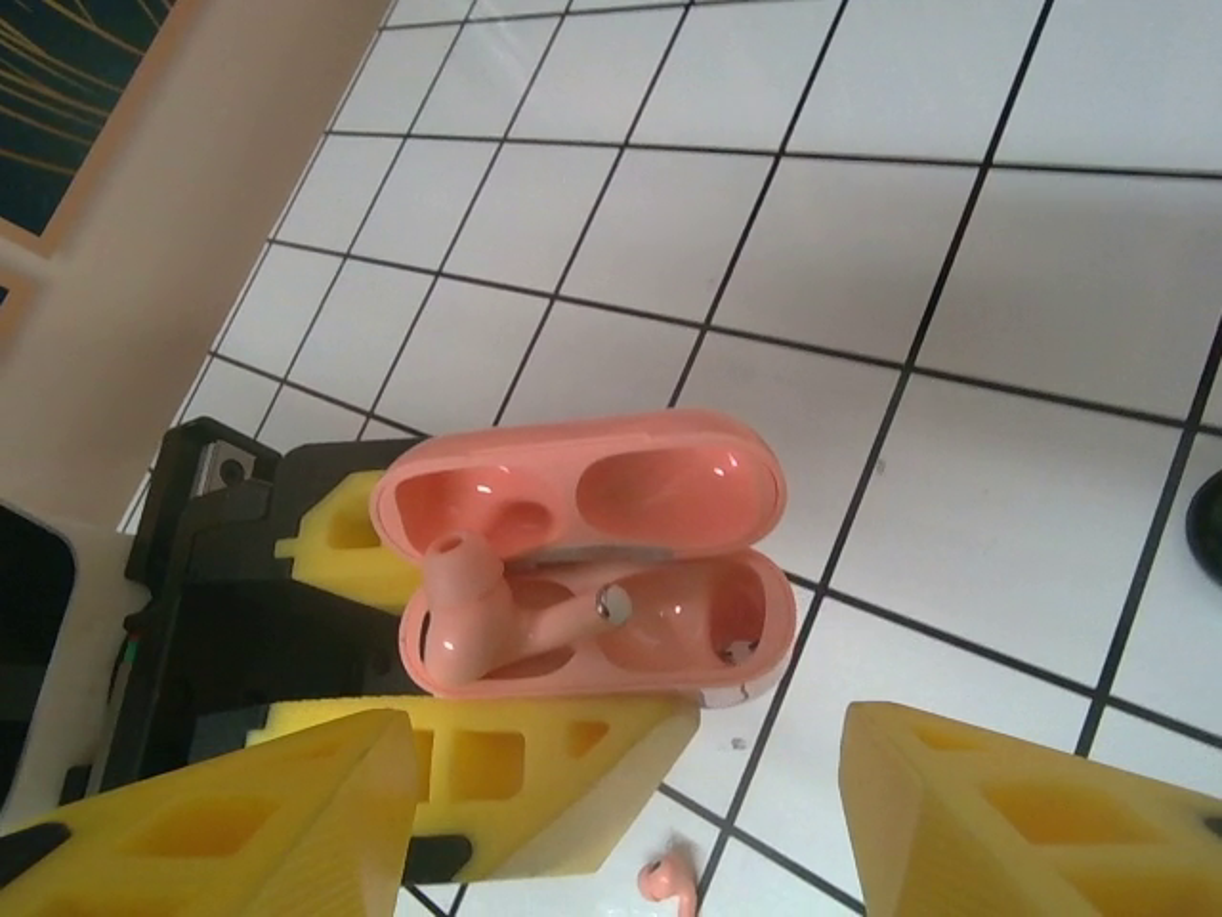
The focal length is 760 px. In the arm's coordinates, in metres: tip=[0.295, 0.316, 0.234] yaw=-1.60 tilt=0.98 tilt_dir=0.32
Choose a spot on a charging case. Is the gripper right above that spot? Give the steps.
Charging case: at (592, 554)
Where the gripper would land: (681, 752)
Error right in the image ≈ -0.009 m
Error up in the image ≈ 0.028 m
Image right, in the arm's axes = (cos(yaw), sin(yaw)) = (cos(-1.60), sin(-1.60)) = (-0.029, -1.000)
Image up, in the arm's axes = (-sin(yaw), cos(yaw)) = (1.000, -0.029)
Move = error right × image right + error up × image up = -0.009 × (-0.029, -1.000) + 0.028 × (1.000, -0.029) = (0.028, 0.008) m
Target = tip + move = (0.295, 0.316) + (0.028, 0.008) = (0.323, 0.324) m
Distance to move = √(0.028² + 0.008²) = 0.029 m
Lined up (within 0.02 m)? 0.029 ≥ 0.02, so no
